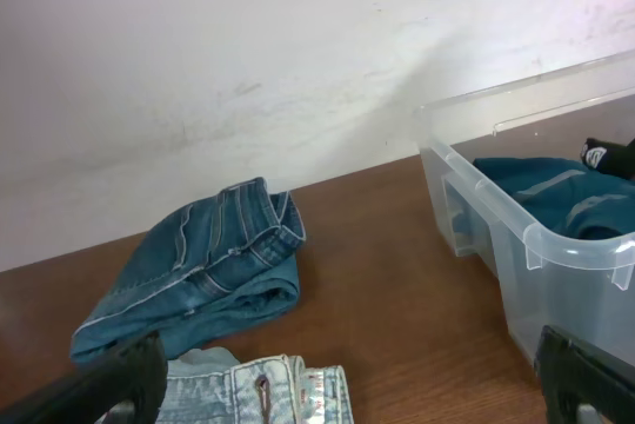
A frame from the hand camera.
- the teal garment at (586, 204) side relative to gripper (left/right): right
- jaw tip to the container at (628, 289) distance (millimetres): 160
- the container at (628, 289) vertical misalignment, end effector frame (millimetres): 41 down
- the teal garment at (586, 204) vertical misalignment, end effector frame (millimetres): 45 down
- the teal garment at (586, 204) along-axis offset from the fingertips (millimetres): 182
